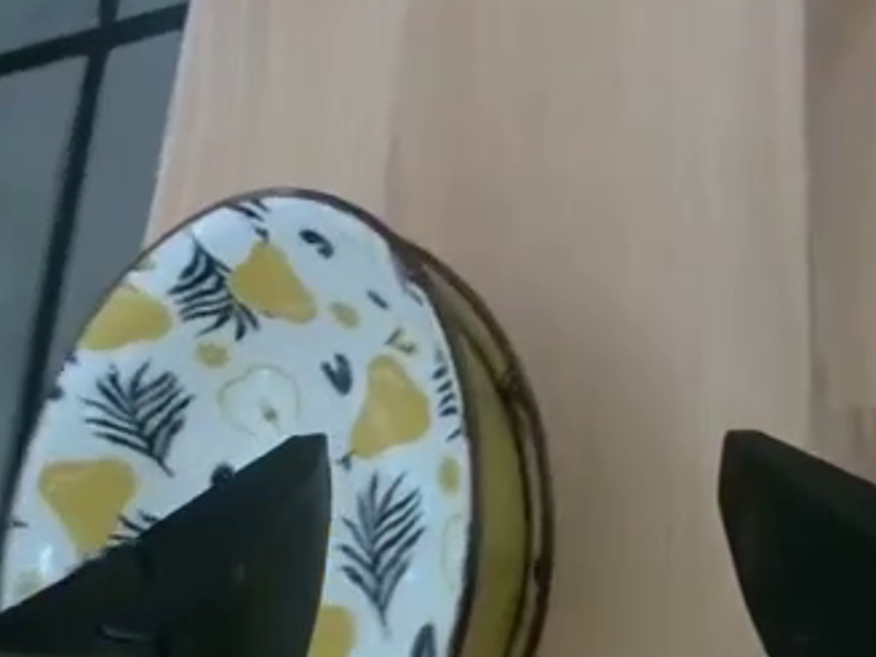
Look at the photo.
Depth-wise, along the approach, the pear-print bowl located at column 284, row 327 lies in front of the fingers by 8 cm.
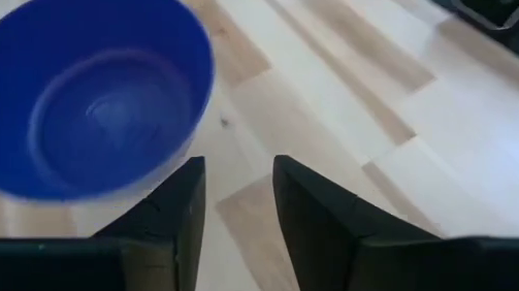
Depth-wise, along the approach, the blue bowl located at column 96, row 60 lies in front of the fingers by 10 cm.
